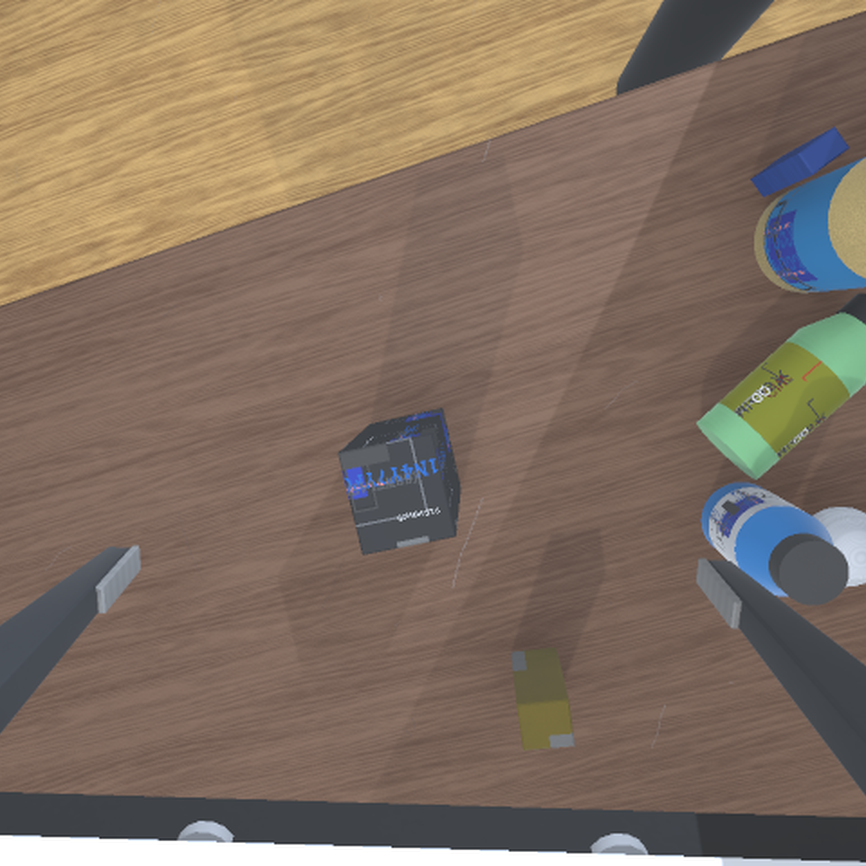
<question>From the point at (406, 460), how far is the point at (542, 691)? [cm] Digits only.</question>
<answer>15.8</answer>
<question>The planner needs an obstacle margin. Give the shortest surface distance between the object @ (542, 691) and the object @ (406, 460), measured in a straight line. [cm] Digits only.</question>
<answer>10.5</answer>
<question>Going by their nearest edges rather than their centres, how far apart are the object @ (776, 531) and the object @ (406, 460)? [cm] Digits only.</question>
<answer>13.9</answer>
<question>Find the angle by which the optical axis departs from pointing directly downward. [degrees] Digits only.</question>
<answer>8</answer>
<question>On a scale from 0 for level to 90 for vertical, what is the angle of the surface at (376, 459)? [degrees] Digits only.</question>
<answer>0</answer>
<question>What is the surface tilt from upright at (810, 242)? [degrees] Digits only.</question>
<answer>0</answer>
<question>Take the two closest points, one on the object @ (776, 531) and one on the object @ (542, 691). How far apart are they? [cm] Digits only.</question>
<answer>10.8</answer>
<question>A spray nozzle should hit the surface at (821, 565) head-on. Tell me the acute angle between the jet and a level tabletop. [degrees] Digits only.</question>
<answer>90</answer>
